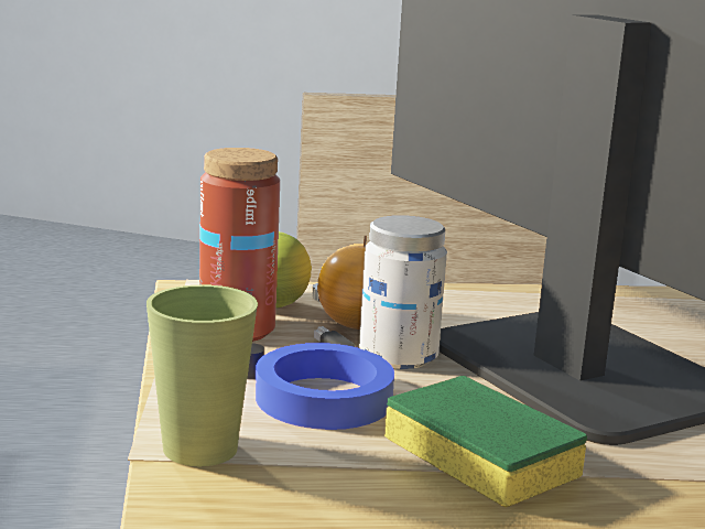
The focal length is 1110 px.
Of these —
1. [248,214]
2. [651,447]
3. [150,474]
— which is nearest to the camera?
[150,474]

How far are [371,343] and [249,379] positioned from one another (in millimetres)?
104

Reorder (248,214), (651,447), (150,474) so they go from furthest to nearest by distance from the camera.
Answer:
(248,214)
(651,447)
(150,474)

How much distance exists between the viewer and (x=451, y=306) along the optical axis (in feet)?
3.385

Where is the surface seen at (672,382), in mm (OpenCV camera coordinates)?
(247, 91, 863)

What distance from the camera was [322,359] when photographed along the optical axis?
853 mm

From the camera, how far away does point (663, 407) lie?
819 mm

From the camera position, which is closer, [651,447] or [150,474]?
[150,474]

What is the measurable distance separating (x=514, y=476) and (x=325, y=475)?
12.1 cm

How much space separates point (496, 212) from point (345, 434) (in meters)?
0.287

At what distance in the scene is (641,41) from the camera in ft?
2.585

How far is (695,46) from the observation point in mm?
759

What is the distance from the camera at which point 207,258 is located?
2.951ft

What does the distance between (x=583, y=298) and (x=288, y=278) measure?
26.3cm

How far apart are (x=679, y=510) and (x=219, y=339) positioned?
30.5 centimetres

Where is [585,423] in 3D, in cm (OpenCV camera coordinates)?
(16.4, 11.2, 78.4)

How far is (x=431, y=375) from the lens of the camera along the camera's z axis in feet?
2.874

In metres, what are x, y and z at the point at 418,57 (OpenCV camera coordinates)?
(0.061, -0.194, 1.040)

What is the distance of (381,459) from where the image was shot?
2.418 ft

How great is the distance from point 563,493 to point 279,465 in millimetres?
183

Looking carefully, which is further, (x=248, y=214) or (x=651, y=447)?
(x=248, y=214)

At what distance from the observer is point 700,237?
77.4 centimetres
